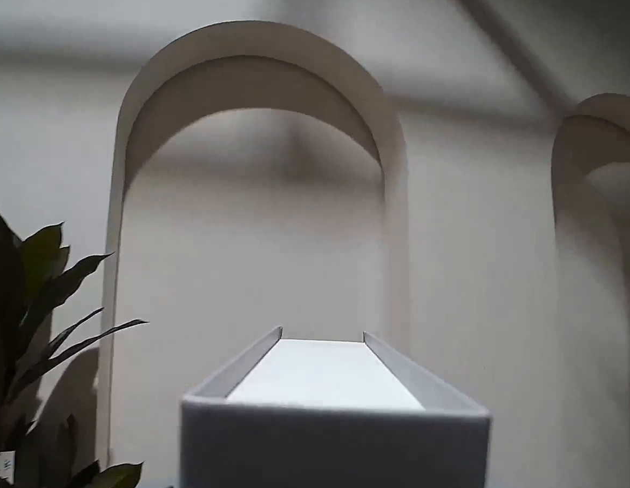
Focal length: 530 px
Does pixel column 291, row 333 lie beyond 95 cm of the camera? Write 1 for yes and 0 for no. 1
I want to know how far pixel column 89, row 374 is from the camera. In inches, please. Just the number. 46.9
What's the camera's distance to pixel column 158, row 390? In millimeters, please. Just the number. 1402
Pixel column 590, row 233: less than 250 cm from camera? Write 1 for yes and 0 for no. 1
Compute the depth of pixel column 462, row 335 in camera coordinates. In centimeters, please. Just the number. 144.0
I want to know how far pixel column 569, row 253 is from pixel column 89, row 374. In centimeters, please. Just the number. 160.1
